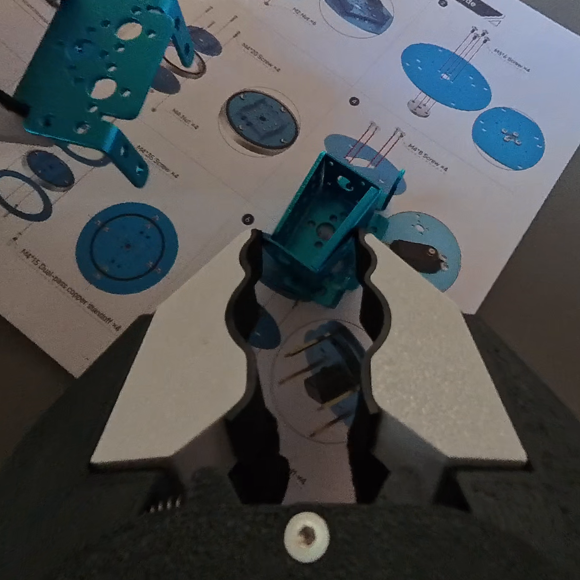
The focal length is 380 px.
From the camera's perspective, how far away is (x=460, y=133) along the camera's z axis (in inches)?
6.97

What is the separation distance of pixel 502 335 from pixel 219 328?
4.83 inches

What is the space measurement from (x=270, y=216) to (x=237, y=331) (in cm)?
8.3

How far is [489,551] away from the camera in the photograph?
1.89 inches

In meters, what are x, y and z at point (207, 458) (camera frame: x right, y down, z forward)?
(-0.014, 0.029, 0.069)

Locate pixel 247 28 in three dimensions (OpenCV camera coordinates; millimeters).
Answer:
(-21, -132, 187)

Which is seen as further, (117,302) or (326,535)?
(117,302)

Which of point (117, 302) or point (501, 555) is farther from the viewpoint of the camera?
point (117, 302)

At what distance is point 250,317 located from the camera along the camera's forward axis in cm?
10.9

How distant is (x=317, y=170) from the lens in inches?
5.67

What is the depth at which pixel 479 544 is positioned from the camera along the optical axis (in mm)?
49

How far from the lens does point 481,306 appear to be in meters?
0.156

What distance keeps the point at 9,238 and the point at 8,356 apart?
0.047m

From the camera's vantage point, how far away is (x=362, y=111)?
0.179 metres

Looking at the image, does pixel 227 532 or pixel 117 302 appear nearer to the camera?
pixel 227 532

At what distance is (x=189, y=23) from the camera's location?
18.7 centimetres

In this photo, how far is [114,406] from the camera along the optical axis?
0.244 ft

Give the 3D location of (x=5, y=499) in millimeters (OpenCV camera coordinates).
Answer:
(-42, 31, 62)

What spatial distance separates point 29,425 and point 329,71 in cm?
19.7

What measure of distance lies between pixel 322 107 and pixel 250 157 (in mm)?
44

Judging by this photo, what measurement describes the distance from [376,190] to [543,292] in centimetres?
8.9
